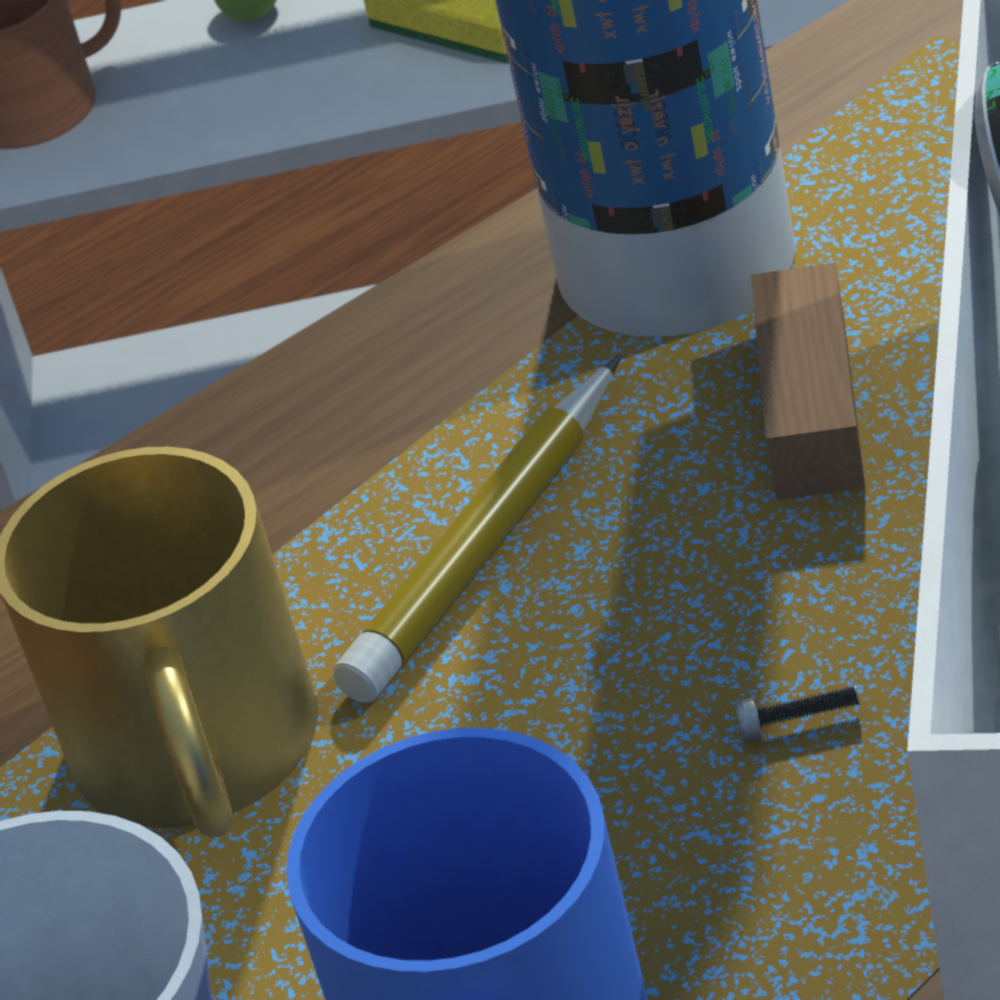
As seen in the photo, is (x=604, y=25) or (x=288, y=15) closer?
(x=604, y=25)

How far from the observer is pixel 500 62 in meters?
2.05

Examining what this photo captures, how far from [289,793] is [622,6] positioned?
0.791 ft

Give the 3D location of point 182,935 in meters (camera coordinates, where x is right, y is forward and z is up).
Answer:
(-0.076, 0.788, -0.104)

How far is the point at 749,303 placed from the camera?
1.02m

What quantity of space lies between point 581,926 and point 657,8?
0.31 metres

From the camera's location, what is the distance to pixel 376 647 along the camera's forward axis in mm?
915

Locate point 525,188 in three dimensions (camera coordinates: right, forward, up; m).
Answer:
(0.019, 2.429, 0.229)

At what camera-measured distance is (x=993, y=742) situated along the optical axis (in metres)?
0.70

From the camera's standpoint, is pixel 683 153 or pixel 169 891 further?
pixel 683 153

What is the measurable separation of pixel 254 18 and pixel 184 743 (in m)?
1.35

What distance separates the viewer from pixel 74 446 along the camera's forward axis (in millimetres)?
2274

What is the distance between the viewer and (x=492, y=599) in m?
0.94

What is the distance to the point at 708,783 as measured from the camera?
87.4 centimetres

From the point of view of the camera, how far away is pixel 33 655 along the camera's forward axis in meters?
0.87

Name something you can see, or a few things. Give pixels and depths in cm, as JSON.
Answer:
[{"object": "bolt", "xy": [789, 710], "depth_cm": 87.8}, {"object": "mug", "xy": [170, 658], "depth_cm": 84.9}]

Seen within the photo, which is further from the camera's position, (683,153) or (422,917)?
(683,153)

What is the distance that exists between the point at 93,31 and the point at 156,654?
1373 mm
